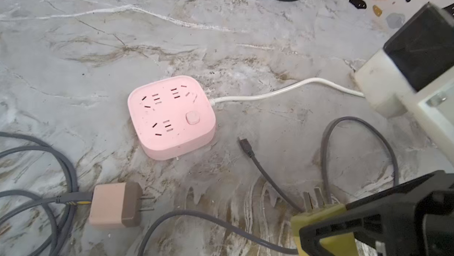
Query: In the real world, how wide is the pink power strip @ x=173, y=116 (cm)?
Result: 9.8 cm.
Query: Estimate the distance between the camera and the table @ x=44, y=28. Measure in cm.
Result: 39.1 cm.
